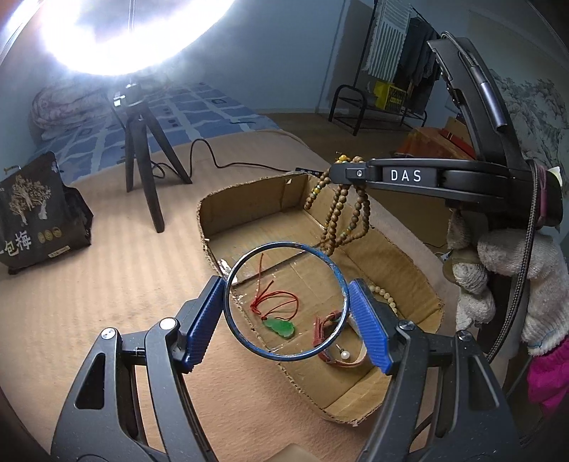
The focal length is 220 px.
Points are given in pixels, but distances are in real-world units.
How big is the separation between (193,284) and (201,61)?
58.70 inches

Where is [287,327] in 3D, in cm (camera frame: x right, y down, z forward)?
(0.2, 10.3, 20.0)

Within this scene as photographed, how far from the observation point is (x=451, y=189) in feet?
0.249

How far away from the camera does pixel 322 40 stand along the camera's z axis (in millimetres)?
1361

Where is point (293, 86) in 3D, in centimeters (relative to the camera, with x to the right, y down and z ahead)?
(7.1, -117.4, 160.4)

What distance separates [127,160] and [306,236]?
30.2 cm

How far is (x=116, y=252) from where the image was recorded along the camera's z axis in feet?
0.746

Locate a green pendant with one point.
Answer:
(279,326)

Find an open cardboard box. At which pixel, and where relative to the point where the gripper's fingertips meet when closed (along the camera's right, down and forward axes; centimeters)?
[248,198], offset (-4.6, -6.7, 14.2)

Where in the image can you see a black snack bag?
(36, 213)

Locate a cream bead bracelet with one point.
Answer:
(388,299)

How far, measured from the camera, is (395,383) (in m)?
0.047

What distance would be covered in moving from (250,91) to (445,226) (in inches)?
63.27

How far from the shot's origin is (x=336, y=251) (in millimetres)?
284

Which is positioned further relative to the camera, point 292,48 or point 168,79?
point 292,48

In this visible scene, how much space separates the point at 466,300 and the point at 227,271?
230mm

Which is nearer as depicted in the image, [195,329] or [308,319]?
[195,329]

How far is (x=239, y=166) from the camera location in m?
0.408

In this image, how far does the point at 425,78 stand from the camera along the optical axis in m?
1.479

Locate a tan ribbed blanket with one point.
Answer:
(89, 291)

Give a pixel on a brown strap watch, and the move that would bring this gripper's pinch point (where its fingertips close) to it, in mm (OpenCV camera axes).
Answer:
(319, 335), offset (32, 69, 53)

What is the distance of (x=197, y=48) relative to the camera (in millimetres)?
984
